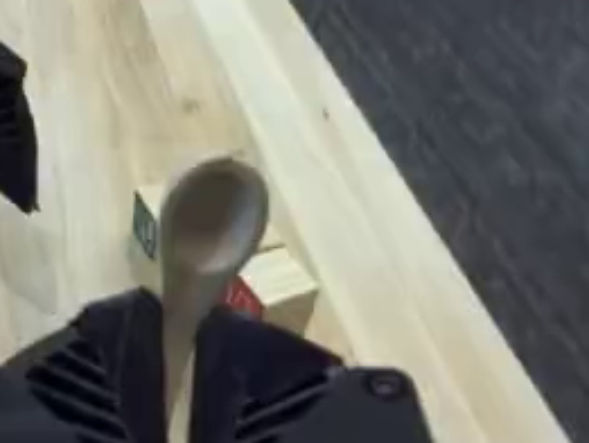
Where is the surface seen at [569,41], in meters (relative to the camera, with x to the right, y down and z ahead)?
(0.903, -0.597, 2.954)

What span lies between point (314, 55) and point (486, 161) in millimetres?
1695

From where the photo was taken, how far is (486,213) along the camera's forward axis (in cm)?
210.4

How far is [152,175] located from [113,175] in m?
0.02

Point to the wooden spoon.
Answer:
(208,231)

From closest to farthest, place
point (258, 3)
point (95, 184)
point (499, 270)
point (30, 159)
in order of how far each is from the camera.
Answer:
point (30, 159), point (95, 184), point (258, 3), point (499, 270)

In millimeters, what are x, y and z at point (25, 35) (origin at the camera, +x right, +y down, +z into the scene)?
(-201, -140, 603)

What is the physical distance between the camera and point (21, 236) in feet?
1.44

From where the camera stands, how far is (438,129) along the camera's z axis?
7.744 ft

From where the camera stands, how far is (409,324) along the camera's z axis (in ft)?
1.48

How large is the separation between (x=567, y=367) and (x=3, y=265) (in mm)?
1538

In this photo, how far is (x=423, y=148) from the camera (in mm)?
2274

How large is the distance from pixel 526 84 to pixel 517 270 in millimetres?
900

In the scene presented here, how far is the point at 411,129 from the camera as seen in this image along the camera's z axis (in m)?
2.33

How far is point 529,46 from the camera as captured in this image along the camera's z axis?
9.412 feet

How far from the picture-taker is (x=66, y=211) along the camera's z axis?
0.46 meters

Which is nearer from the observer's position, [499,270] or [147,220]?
[147,220]

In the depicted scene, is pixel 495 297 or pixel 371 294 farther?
pixel 495 297
